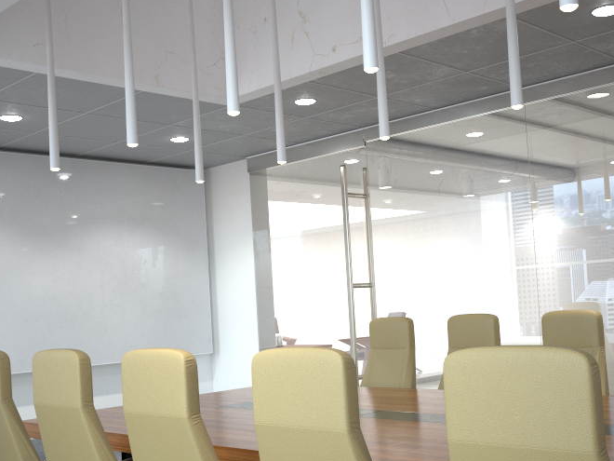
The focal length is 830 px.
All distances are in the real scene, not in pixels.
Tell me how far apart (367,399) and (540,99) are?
151 inches

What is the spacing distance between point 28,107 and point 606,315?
557 cm

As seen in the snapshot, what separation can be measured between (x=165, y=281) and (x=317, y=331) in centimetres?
217

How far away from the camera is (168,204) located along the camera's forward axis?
1078cm

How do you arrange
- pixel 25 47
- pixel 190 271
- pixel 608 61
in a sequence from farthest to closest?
pixel 190 271 > pixel 608 61 > pixel 25 47

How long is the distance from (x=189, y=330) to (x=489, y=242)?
4.40 meters

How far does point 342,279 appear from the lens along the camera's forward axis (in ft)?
31.4

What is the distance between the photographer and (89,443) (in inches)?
143

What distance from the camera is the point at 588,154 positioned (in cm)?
753

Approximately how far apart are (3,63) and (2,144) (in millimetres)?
3079

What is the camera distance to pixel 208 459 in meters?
3.11

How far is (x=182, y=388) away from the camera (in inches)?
122

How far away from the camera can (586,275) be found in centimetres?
750

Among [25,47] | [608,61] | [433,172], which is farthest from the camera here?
[433,172]

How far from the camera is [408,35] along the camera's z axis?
6.27m

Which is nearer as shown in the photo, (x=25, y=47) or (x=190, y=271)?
(x=25, y=47)

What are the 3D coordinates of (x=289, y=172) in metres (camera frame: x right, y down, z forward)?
(-0.21, -0.71, 10.24)

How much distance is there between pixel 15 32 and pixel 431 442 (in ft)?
14.7

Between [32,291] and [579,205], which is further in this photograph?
[32,291]

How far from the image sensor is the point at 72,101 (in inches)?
297

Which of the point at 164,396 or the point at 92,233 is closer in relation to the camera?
the point at 164,396

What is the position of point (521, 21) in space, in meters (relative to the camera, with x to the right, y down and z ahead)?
(1.55, -1.50, 6.06)

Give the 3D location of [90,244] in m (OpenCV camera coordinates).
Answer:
(-2.60, 0.17, 9.89)
